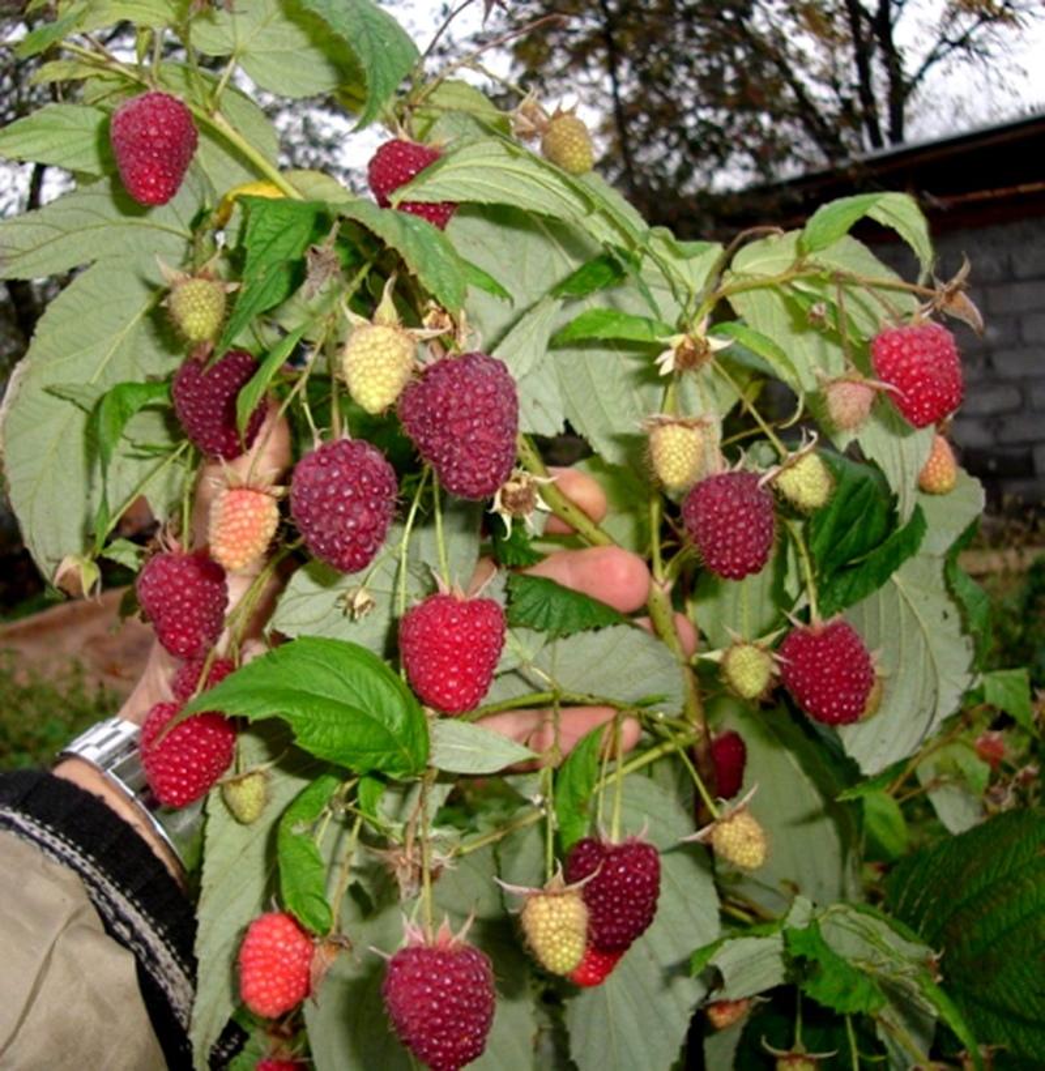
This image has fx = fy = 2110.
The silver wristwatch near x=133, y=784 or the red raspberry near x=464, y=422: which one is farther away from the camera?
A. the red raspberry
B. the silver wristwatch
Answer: B. the silver wristwatch
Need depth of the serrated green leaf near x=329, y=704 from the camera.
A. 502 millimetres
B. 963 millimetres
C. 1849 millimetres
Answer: A. 502 millimetres
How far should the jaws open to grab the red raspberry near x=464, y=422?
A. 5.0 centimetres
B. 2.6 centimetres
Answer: B. 2.6 centimetres
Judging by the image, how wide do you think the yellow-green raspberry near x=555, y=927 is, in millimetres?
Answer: 16 millimetres.
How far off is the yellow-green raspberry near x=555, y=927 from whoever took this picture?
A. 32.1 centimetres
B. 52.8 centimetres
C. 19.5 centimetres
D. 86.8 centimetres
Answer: B. 52.8 centimetres
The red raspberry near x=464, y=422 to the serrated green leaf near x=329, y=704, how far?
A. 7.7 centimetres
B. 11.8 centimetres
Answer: A. 7.7 centimetres
